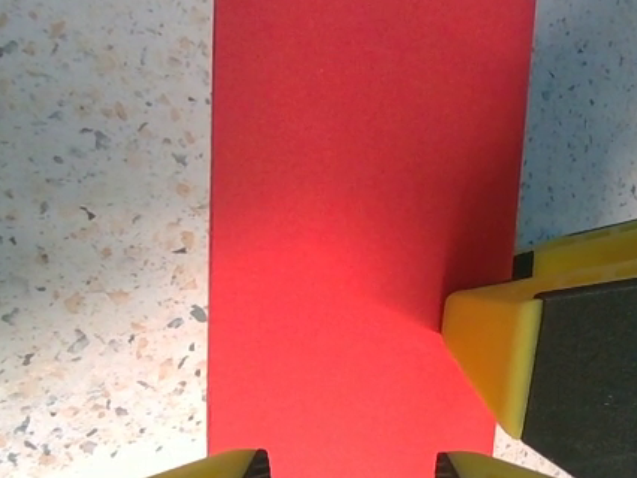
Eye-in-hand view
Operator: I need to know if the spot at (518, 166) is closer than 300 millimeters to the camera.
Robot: Yes.
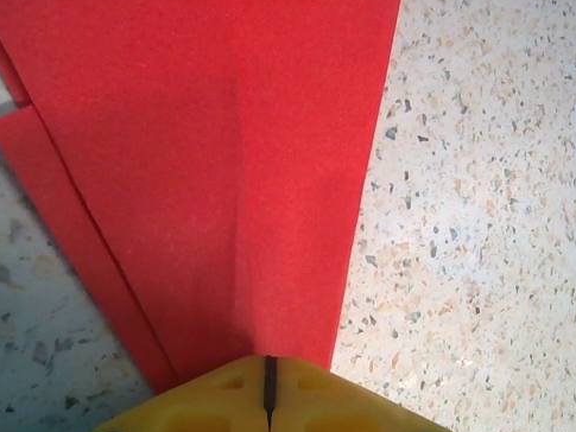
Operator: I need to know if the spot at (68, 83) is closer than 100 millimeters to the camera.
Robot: Yes.
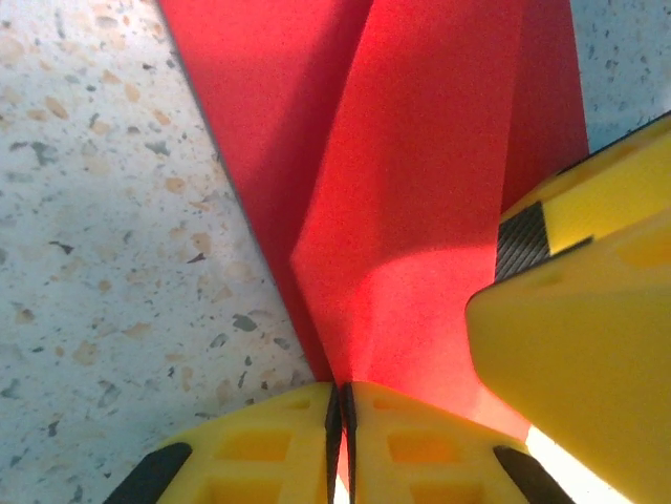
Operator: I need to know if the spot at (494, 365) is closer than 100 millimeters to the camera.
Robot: Yes.
